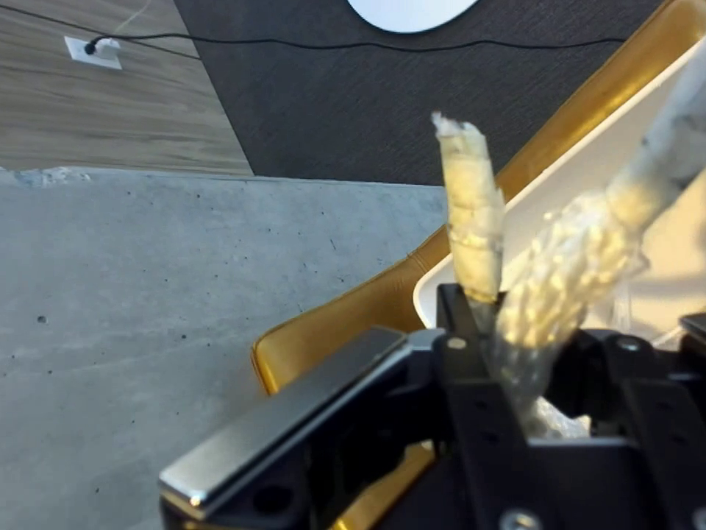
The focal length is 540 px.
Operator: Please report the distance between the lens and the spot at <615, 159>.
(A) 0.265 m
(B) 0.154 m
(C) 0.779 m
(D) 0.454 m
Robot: (D)
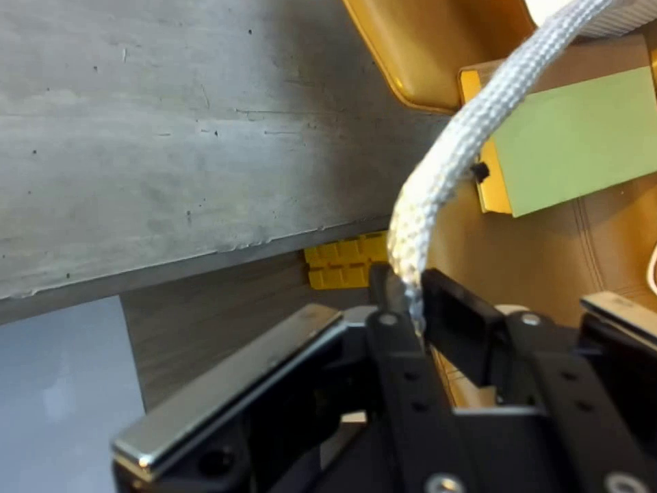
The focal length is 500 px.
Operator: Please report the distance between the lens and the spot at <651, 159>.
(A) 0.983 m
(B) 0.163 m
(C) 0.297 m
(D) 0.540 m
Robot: (D)
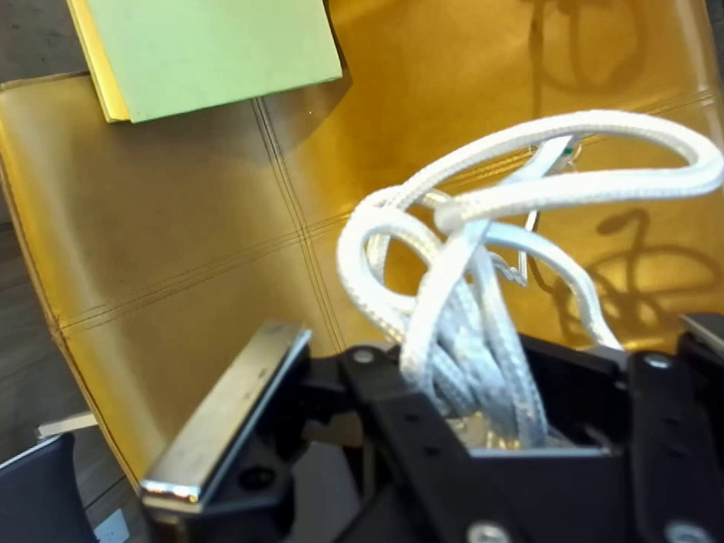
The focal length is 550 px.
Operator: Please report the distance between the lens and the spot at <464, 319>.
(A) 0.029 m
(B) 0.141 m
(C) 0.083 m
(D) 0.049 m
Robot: (B)
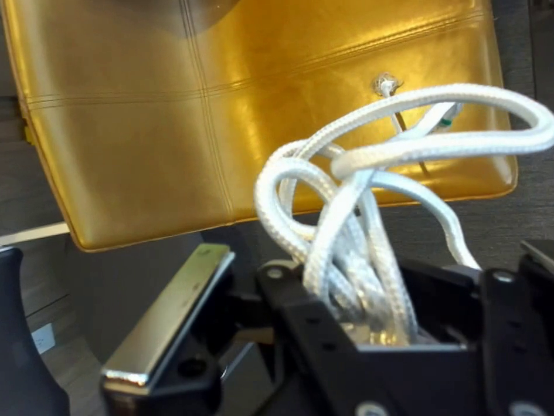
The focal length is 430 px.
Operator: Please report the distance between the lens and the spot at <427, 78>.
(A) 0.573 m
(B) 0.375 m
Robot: (A)
